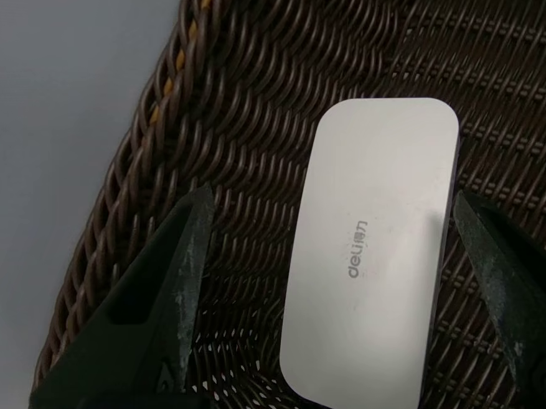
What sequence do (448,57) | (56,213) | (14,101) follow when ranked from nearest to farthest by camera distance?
(14,101) < (56,213) < (448,57)

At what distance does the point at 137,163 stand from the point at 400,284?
4.25 inches

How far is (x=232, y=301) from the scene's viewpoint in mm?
201

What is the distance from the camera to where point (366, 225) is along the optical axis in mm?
166

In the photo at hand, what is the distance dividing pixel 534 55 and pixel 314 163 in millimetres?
108

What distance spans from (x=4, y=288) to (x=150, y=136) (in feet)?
0.237

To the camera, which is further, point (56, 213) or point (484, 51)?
point (484, 51)

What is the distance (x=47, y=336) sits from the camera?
154 mm

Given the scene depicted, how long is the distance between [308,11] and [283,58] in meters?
0.022

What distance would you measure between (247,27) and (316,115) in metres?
0.054

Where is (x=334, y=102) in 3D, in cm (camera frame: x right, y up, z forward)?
(2.9, 4.8, 19.1)

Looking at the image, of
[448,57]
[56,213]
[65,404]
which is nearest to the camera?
[65,404]

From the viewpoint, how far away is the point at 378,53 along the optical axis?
0.655 ft

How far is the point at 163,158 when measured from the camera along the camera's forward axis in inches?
5.73

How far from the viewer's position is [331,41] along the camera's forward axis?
0.178 meters

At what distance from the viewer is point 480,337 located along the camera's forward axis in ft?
0.540

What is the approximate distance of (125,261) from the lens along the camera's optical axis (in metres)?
0.151

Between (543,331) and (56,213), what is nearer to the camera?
(543,331)

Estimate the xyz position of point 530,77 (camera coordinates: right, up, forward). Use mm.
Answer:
(114, 56, 168)

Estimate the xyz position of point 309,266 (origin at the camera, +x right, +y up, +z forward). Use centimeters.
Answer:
(1.7, -2.8, 17.8)

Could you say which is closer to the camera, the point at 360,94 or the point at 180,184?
the point at 180,184

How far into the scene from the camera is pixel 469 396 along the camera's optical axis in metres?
0.162

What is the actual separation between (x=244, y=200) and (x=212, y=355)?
81 millimetres
